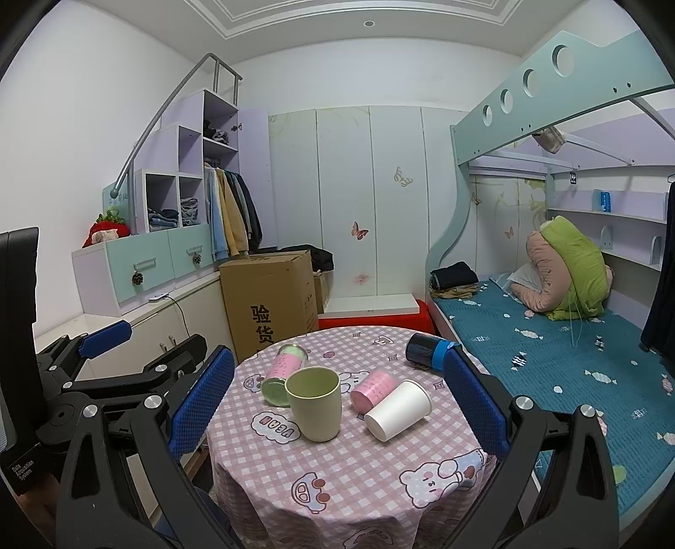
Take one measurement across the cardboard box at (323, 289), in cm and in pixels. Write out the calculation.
Physical size ≈ 27.4 cm
Edges: (323, 272), (323, 312)
Size in the image = 312 - 272 = 40 px
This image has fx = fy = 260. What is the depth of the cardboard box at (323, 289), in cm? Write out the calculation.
Depth = focal length · physical size / size in the image = 260 · 27.4 / 40 = 178.1 cm
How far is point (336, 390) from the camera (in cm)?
32.6
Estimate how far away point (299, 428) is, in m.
0.373
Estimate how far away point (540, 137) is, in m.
0.721
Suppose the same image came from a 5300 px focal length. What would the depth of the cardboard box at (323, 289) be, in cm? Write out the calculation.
Depth = focal length · physical size / size in the image = 5300 · 27.4 / 40 = 3630.5 cm
